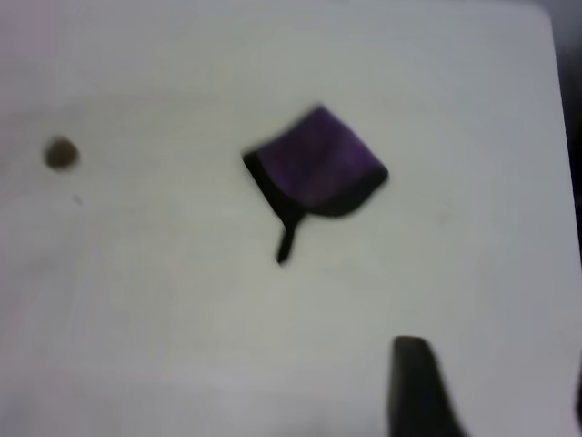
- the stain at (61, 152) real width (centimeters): 3
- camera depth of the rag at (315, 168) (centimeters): 57
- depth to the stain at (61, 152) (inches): 23
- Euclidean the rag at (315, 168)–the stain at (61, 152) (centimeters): 26
